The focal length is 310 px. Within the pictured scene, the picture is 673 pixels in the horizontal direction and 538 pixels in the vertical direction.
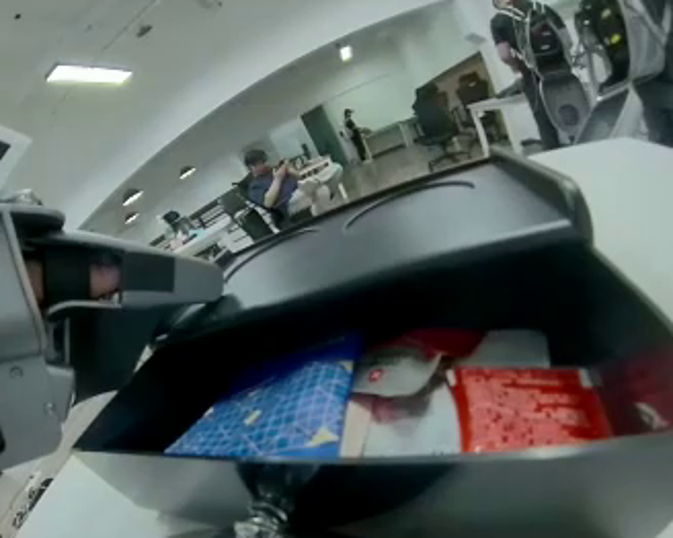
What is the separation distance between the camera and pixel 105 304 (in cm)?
12.1

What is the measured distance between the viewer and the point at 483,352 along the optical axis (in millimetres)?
134

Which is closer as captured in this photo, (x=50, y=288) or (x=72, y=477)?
(x=50, y=288)

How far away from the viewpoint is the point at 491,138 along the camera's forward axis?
4.147 meters

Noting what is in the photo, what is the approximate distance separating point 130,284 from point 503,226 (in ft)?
0.544

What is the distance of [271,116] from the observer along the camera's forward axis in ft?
15.405

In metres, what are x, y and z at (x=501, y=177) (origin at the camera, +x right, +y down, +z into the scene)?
(0.095, -0.056, 0.183)

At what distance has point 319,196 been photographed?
285.9cm

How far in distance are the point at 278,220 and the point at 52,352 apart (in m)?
3.115

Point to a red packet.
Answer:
(530, 405)

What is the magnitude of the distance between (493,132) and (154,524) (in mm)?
4949

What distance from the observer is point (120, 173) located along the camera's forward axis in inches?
166.27

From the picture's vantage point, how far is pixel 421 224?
167 millimetres

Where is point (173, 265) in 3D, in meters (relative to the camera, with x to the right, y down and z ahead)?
(-0.083, -0.005, 0.150)

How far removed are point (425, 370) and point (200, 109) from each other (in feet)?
16.123

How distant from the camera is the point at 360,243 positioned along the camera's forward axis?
0.585ft

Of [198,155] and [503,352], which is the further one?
[198,155]

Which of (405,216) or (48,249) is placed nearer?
(48,249)

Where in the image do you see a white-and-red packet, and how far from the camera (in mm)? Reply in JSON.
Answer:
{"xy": [411, 374], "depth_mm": 128}

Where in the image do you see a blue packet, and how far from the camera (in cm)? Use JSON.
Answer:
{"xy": [273, 409], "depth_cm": 12.9}
